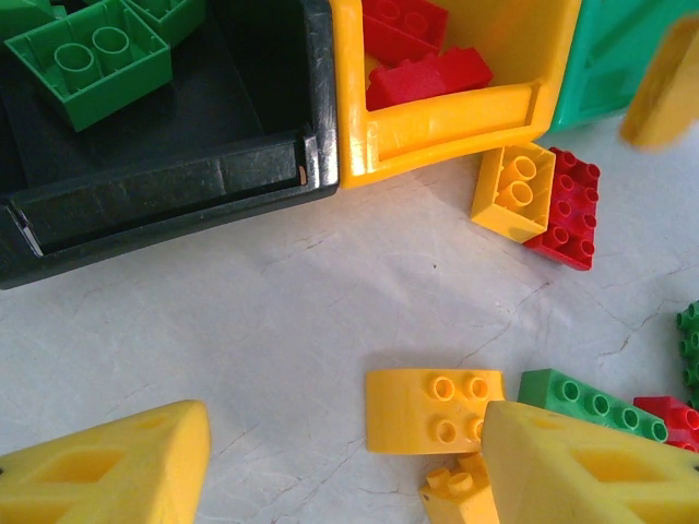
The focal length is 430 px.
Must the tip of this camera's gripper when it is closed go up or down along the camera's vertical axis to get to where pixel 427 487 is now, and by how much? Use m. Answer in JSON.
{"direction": "down", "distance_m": 0.055}

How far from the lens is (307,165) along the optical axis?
15.9cm

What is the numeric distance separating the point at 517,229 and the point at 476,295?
3.9 cm

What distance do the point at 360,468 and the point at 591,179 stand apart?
19.1 cm

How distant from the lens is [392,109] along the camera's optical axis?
17.2cm

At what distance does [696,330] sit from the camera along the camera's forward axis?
226 millimetres

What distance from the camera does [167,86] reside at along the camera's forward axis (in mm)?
195

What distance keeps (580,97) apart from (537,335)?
0.401 feet

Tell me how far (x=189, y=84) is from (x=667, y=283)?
0.939 ft

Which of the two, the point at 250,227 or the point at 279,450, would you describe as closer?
the point at 279,450

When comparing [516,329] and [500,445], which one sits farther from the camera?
[516,329]

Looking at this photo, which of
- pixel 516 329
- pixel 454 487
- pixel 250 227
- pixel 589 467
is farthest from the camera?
pixel 516 329

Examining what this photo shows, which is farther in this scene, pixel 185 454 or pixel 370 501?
pixel 370 501

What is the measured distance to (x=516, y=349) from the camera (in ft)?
0.681

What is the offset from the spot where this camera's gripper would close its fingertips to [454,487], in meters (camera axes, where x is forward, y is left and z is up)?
(0.060, -0.039, -0.045)

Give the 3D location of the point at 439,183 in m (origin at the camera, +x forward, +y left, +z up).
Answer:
(0.226, -0.051, 0.042)

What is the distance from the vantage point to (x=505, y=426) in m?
0.081

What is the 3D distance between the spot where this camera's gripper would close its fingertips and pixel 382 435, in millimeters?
83

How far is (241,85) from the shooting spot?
0.205m

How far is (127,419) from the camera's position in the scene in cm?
8.0

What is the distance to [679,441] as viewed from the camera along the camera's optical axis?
0.198 m

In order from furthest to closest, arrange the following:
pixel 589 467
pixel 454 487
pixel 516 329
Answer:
pixel 516 329
pixel 454 487
pixel 589 467

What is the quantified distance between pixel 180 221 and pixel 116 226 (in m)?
0.020

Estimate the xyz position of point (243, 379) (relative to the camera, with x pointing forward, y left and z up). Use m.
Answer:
(0.168, 0.039, -0.045)

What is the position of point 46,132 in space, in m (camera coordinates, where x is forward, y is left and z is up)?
(0.173, 0.121, 0.053)

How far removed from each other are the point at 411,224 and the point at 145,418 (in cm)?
15.8

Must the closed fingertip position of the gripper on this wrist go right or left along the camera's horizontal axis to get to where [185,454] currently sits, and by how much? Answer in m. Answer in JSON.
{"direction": "left", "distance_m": 0.031}
